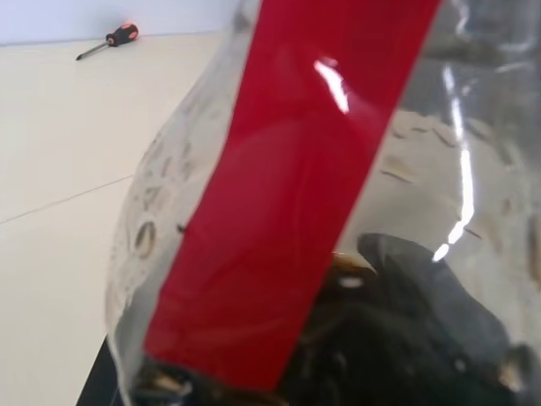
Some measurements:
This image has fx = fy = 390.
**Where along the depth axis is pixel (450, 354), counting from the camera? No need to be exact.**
About 10 cm.

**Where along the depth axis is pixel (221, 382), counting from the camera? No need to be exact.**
About 7 cm.

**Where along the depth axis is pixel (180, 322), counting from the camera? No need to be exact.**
About 9 cm.

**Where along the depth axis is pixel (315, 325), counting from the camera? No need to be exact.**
About 8 cm.

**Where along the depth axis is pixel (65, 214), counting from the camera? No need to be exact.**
About 29 cm.

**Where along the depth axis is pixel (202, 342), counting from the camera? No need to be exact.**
About 8 cm.

